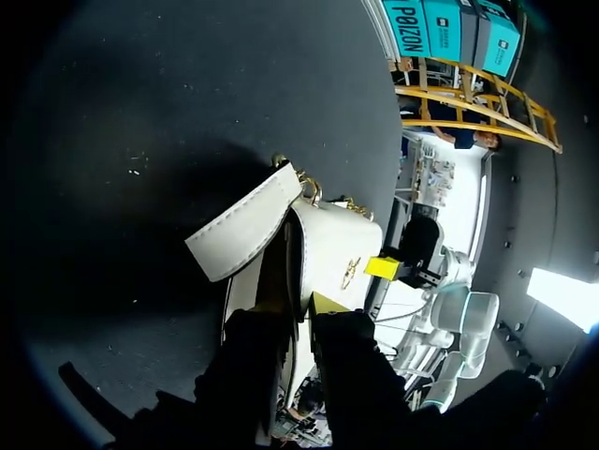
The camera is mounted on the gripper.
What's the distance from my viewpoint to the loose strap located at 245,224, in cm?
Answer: Roughly 7.4 cm.
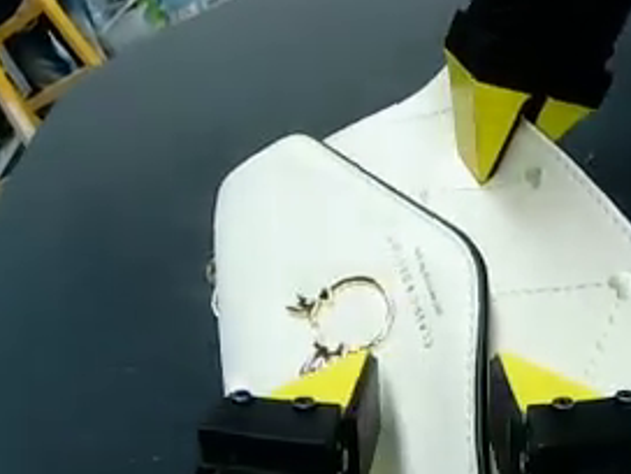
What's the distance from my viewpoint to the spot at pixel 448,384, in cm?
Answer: Roughly 12.5 cm.
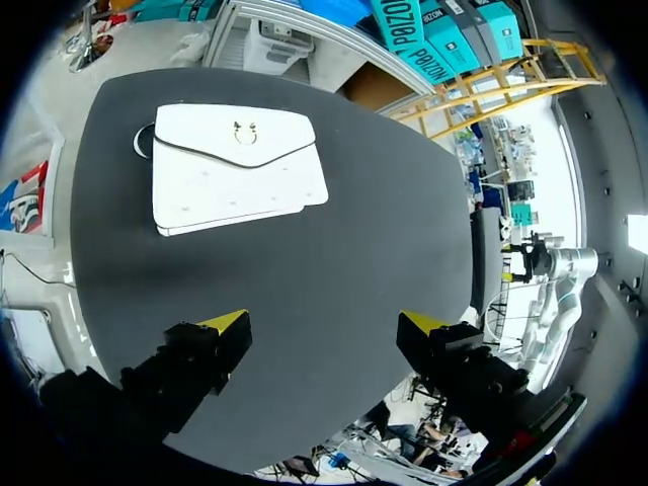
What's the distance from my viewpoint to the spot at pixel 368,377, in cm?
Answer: Roughly 38.5 cm.
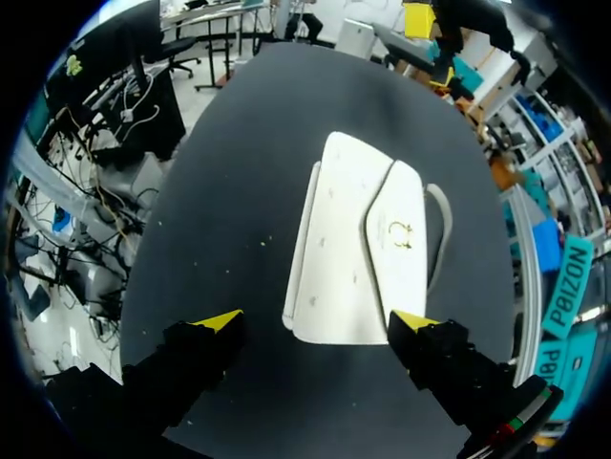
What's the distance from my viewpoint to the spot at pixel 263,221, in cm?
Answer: Roughly 20.8 cm.
